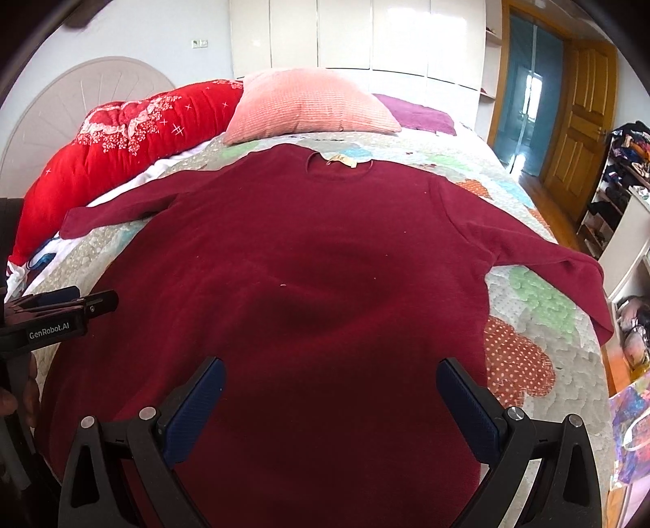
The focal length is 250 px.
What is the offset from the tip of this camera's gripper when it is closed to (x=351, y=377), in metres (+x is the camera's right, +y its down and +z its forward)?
(0.013, 0.013, 0.005)

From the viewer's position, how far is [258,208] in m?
0.260

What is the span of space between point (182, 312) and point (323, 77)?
0.619m

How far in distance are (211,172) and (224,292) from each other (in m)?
0.284

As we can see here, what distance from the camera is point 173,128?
0.450 m

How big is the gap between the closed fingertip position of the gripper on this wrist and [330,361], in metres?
0.013

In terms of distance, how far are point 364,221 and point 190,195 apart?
8.87 inches

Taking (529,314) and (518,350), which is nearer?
(518,350)

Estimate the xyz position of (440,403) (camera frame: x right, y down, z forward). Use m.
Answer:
(0.063, 0.064, 0.119)

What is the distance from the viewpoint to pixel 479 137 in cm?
62.2

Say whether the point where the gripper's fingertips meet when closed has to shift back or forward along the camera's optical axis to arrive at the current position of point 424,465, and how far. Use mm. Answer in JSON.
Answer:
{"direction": "back", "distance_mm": 32}

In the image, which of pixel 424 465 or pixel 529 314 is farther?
pixel 529 314

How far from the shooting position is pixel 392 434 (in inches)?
4.37

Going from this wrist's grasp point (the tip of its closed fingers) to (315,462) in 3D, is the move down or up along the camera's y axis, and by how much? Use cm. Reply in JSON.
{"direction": "down", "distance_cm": 5.0}

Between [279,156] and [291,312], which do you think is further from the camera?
[279,156]

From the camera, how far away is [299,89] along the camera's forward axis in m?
0.437

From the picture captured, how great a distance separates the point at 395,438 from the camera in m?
0.110

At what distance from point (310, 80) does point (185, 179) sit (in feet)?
1.286

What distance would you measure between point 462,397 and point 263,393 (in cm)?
10.1

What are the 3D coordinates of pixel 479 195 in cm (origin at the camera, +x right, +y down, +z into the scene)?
(22.4, -13.7, 30.1)

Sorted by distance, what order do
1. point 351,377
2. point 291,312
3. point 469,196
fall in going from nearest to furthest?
point 351,377 → point 291,312 → point 469,196

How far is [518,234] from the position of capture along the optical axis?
18.6 cm

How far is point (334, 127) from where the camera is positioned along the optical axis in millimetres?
506

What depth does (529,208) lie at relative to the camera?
11.82 inches

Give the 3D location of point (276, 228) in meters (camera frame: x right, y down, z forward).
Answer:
(-0.048, -0.058, 0.234)

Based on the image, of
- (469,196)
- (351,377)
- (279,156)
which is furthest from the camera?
(279,156)

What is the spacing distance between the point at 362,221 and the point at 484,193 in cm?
22.6
